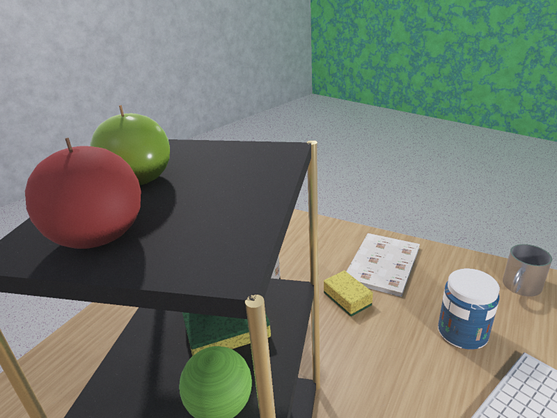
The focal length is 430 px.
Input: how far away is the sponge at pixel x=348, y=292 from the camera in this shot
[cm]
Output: 84.0 cm
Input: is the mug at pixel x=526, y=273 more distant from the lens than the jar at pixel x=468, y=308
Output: yes
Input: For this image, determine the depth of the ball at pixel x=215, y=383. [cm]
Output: 38.5 cm
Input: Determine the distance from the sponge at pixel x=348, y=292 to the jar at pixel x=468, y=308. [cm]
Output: 22.3 cm
